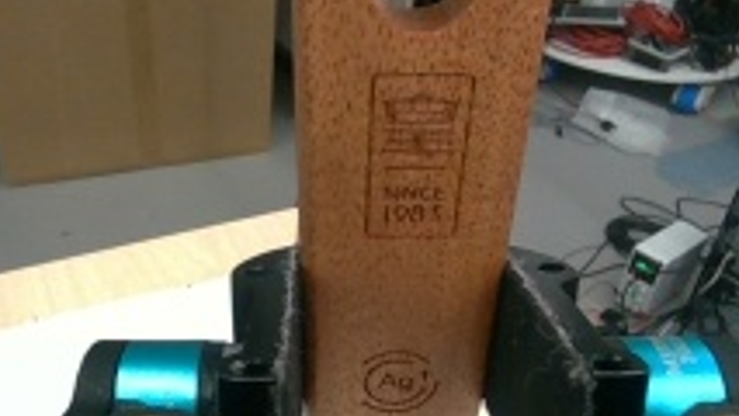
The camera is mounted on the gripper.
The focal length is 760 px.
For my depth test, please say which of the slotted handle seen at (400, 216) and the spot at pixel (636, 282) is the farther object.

the spot at pixel (636, 282)

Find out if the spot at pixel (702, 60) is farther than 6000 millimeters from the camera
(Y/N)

N

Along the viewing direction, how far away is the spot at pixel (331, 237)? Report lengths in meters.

0.088 meters

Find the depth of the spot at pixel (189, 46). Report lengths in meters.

1.984 meters

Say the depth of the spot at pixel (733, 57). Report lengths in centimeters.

290.2 centimeters

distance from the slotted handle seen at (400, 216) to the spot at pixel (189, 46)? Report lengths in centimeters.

199.9 centimeters

